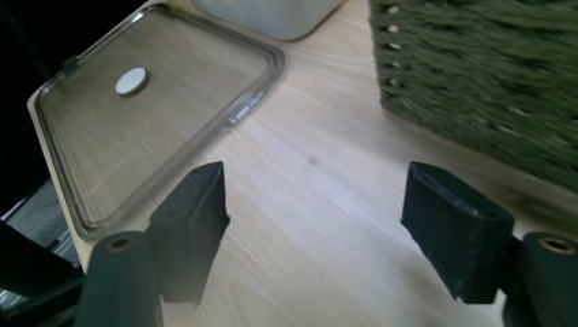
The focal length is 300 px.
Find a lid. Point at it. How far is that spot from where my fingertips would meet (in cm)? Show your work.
Where the fingertips would meet: at (311, 179), depth ~ 11.2 cm
Lid: at (165, 83), depth ~ 28.4 cm
Forward = object depth - fingertip depth = 28.4 - 11.2 = 17.2 cm
Right of the fingertips ~ -12.7 cm
Down from the fingertips ~ -8.2 cm
Total distance = sqrt(forward**2 + right**2 + down**2) = sqrt(17.2**2 + (-12.7)**2 + (-8.2)**2) = 22.9 cm
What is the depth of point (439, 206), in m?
0.080
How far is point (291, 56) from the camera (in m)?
0.239
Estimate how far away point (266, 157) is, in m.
0.192
